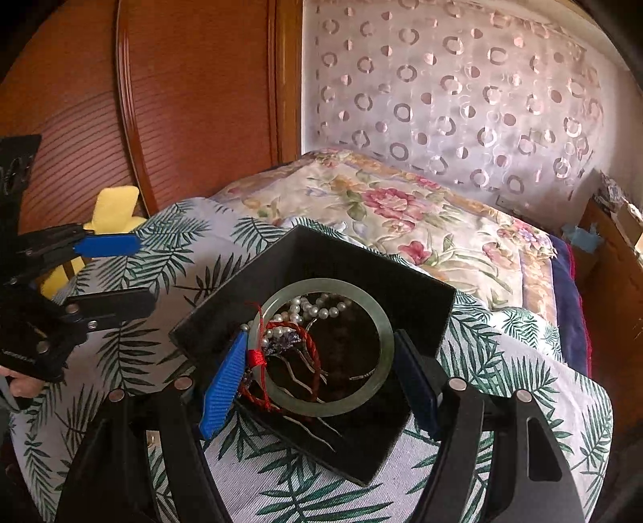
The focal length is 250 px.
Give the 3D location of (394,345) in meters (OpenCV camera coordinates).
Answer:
(0.034, 0.034, 0.107)

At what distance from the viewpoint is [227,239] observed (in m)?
0.27

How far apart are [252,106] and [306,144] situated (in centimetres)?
124.6

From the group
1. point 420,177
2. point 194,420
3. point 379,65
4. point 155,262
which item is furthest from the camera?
point 379,65

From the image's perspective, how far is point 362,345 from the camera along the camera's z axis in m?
0.16

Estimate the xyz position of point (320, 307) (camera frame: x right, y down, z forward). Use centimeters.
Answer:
(0.0, 2.8, 18.8)

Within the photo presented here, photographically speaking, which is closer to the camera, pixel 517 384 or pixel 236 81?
pixel 517 384

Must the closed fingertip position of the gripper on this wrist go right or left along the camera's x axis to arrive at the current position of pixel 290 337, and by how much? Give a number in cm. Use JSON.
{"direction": "left", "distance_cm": 2.1}

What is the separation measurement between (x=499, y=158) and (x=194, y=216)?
6.056 feet

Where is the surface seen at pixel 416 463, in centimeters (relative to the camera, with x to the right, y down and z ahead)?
(6.0, 12.0, 11.0)

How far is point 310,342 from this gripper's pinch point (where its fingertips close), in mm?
27

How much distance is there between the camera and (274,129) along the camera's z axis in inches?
42.61

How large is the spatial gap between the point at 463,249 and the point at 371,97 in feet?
4.81

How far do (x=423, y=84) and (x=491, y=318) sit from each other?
64.50 inches

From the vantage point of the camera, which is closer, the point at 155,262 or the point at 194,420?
the point at 194,420

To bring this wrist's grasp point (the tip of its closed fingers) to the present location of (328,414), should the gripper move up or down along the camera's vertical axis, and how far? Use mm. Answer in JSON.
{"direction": "down", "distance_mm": 27}

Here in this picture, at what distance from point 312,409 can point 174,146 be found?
3.100ft

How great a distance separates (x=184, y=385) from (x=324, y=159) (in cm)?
121.6

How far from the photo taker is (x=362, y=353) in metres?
0.16

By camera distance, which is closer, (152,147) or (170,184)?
(152,147)

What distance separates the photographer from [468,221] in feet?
2.82

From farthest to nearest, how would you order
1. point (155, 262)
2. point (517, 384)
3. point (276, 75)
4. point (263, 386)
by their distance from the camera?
point (276, 75)
point (155, 262)
point (517, 384)
point (263, 386)

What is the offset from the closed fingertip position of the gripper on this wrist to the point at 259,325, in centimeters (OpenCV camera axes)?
(-3.1, -1.0, -1.2)

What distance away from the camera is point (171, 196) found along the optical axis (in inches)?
30.76

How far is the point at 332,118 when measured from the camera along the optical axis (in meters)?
1.78

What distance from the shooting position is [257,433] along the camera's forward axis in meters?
0.13

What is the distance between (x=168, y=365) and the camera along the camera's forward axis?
6.20 inches
